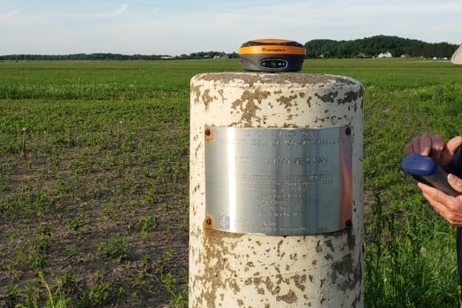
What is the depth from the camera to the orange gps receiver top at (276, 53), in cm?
209.4
